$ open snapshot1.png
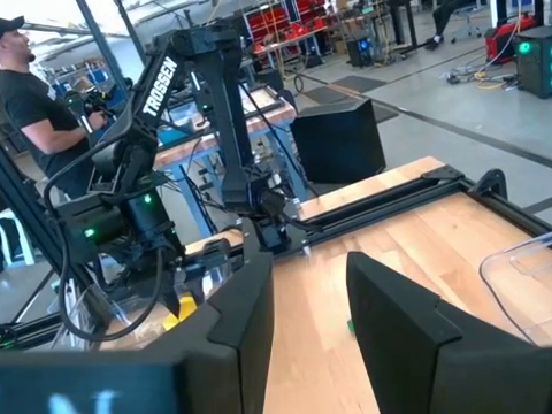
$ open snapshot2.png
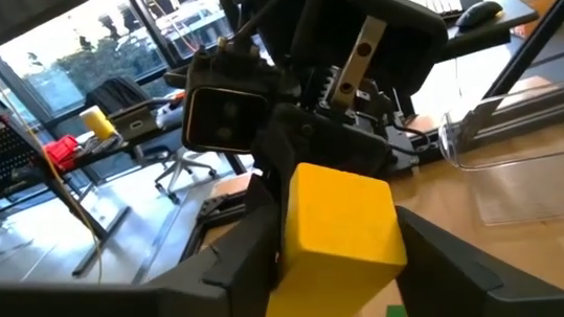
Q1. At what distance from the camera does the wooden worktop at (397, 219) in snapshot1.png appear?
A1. approx. 0.671 metres

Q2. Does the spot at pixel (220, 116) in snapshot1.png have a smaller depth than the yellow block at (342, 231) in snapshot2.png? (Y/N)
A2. N

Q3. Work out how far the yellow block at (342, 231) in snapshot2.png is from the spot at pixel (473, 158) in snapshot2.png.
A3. approx. 0.536 metres

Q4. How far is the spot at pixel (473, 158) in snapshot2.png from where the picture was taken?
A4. approx. 0.531 metres

